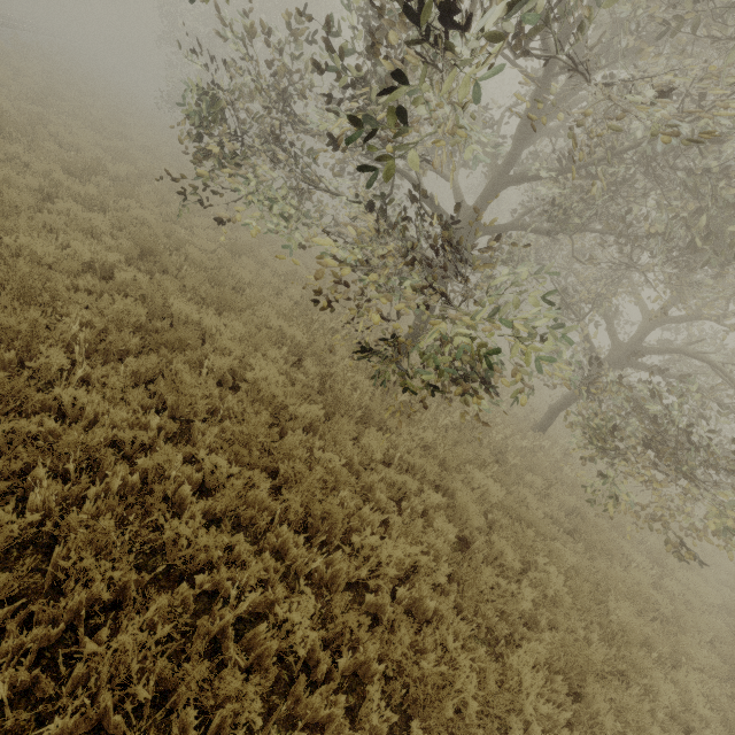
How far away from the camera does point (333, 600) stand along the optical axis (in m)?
4.13

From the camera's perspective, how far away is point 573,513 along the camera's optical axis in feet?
30.7

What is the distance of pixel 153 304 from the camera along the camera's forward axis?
6645 mm

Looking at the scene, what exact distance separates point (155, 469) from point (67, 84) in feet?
91.4

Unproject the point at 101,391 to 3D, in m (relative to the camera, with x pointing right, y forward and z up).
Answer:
(-3.40, 4.70, -0.30)

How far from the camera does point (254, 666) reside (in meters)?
3.25

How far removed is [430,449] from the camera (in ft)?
25.0

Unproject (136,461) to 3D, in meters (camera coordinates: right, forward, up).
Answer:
(-2.48, 3.94, -1.00)

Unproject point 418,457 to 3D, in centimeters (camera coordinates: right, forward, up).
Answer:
(93, 667, -164)

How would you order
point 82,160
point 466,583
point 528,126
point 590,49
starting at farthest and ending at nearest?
point 82,160, point 528,126, point 590,49, point 466,583

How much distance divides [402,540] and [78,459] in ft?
11.8

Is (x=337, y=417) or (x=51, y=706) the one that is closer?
(x=51, y=706)

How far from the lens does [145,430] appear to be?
4.59m

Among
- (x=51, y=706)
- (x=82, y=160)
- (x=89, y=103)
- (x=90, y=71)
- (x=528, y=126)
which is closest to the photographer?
(x=51, y=706)

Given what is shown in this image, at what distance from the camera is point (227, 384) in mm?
6266

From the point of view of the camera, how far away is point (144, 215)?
9.63 m

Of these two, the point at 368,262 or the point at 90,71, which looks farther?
the point at 90,71

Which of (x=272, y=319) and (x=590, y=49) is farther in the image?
(x=272, y=319)

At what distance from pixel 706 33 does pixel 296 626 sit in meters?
9.60

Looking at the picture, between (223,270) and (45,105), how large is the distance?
12.8 meters

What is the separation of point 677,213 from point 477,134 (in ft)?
14.5

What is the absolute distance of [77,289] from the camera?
6.23 meters

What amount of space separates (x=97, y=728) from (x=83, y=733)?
0.25 ft
